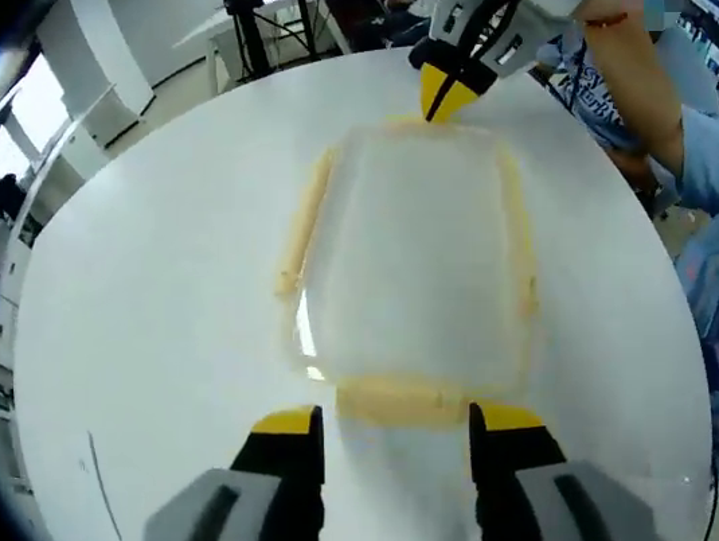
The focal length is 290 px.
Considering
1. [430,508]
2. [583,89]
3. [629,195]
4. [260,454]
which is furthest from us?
[583,89]

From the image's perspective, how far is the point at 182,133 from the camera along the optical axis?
305 millimetres

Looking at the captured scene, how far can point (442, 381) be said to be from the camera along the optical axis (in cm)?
13.5

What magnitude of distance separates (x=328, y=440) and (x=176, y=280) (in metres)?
0.17

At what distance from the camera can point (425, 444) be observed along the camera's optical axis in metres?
0.12

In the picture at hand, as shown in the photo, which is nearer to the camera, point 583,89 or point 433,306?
point 433,306

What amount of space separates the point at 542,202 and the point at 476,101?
137 millimetres

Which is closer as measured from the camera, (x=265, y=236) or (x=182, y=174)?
(x=265, y=236)

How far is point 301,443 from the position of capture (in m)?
0.08

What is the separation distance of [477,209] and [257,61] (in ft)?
2.06

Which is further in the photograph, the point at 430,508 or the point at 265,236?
the point at 265,236

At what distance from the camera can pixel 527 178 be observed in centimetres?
18.2

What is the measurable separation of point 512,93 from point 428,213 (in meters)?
0.21

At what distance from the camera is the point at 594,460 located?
92mm

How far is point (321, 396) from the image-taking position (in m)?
0.14

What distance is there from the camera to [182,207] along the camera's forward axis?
231mm

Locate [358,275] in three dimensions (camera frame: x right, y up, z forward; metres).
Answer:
(-0.001, -0.003, 0.169)

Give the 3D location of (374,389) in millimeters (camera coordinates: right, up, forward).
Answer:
(7, -62, 140)

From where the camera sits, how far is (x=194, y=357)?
0.16m

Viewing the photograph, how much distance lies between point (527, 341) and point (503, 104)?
236mm

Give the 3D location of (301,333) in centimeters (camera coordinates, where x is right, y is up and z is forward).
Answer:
(-3.4, -3.6, 16.0)

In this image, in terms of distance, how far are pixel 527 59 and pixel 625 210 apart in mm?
150

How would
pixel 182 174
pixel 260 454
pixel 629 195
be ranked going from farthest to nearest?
pixel 182 174 → pixel 629 195 → pixel 260 454
